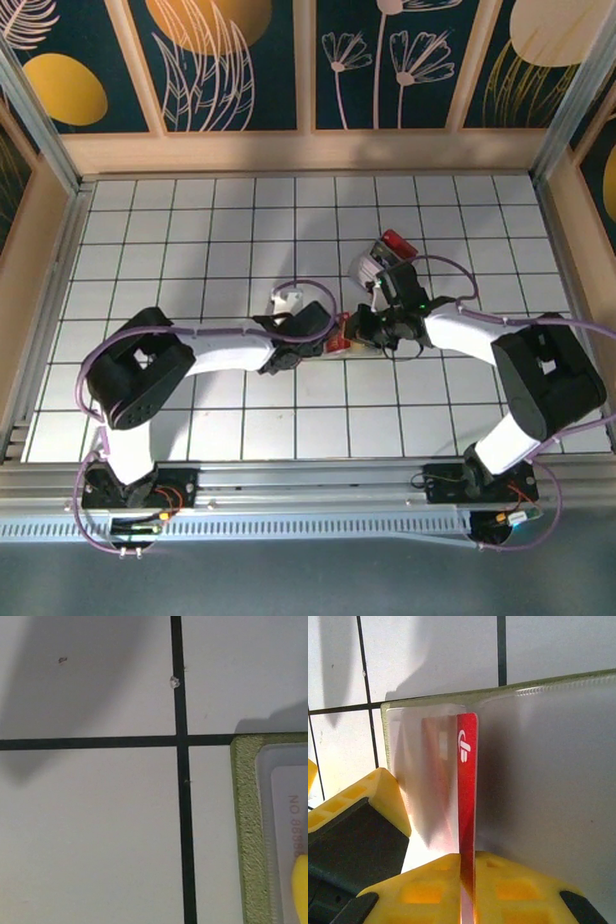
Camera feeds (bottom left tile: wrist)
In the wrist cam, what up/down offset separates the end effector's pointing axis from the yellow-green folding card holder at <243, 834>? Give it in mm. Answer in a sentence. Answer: The TCP, moving up or down in the tool frame to center on the yellow-green folding card holder at <243, 834>, needs to go 3mm up.
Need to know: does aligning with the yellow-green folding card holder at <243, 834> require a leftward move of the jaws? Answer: nope
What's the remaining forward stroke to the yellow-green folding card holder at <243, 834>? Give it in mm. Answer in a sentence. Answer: The remaining forward travel before the fingers are even with the yellow-green folding card holder at <243, 834> is 13mm.
